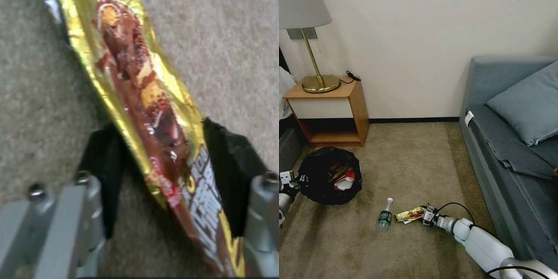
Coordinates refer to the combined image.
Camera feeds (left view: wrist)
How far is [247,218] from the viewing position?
86 mm

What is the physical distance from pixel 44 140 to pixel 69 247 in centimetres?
7.5

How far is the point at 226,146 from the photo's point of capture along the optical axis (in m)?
0.100

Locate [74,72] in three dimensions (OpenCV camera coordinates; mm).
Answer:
(-40, -31, 139)

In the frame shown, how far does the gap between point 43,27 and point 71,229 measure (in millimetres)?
111

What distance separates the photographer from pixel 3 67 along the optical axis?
0.127 meters

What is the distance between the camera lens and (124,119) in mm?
109

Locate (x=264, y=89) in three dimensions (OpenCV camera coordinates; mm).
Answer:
(130, -39, 222)

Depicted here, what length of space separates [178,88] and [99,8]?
0.185 feet

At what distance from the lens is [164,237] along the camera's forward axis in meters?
0.140

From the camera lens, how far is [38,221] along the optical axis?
0.077 m

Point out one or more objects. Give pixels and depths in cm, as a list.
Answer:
- wrapper [146,107]: 12.0 cm

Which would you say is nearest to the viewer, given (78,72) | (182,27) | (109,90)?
(109,90)

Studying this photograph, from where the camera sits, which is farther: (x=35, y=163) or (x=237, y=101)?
(x=237, y=101)

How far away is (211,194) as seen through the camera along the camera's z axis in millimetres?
124

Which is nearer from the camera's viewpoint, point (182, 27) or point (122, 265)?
point (122, 265)

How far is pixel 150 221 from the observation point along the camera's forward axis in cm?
13.9

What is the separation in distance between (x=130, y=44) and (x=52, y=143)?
0.198ft
